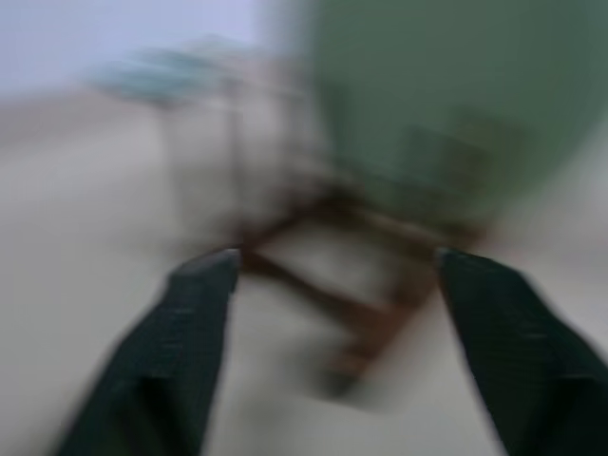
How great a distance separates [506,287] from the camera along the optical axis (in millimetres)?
76

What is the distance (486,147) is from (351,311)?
0.101m

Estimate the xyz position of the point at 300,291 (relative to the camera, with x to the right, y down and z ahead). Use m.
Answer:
(-0.001, 0.032, 0.196)

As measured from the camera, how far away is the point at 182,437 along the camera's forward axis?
6.5 centimetres

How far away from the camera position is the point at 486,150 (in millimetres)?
177

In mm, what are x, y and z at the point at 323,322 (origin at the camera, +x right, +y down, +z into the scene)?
(10, 45, 182)

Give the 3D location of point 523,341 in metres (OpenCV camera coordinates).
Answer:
(0.040, 0.020, 0.067)

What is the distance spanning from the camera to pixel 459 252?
9.7cm

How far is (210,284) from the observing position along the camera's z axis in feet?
0.264

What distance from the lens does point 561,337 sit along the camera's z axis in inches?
2.57

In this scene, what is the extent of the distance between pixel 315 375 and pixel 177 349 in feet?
0.337

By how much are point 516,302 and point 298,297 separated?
132 mm

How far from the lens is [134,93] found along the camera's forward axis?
1.564 ft

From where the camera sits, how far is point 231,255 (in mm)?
101

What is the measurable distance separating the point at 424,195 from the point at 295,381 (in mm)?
122

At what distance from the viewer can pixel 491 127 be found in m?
0.172

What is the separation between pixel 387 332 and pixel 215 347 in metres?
0.115

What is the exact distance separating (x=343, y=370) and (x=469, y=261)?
8.9 centimetres
